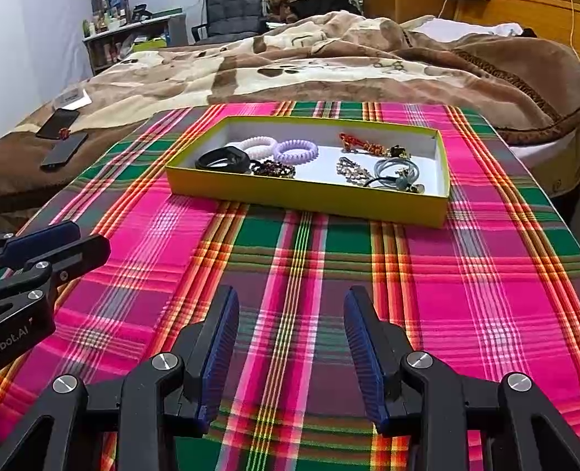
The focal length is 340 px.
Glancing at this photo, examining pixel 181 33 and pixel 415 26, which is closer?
pixel 415 26

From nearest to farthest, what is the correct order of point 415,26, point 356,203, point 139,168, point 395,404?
1. point 395,404
2. point 356,203
3. point 139,168
4. point 415,26

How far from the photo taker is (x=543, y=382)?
6.19 inches

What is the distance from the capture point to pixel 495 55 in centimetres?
80.5

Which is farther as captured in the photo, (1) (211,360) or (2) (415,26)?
(2) (415,26)

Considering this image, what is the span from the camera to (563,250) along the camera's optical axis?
24.0cm

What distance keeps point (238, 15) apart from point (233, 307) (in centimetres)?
273.9

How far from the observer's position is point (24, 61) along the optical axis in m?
1.358

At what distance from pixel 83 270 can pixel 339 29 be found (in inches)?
59.61

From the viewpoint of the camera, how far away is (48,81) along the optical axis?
1624 mm

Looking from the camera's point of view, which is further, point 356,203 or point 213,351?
point 356,203

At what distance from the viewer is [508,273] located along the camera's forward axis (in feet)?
0.761

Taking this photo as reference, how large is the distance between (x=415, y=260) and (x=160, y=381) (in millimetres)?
224

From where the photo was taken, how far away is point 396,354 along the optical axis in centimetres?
8.5

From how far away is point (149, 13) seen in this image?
2.101 m

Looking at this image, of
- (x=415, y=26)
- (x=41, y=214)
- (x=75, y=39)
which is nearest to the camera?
(x=41, y=214)

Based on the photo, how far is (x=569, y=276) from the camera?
0.216m

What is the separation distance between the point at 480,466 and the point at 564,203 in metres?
0.945

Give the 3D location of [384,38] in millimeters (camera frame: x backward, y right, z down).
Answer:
(-1224, 399, -818)

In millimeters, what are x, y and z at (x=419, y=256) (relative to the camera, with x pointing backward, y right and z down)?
(-258, 103, 18)

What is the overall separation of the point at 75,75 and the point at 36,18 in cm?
59.0

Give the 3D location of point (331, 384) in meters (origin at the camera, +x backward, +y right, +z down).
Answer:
(-0.184, 0.024, 0.087)

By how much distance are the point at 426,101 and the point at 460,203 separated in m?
0.475
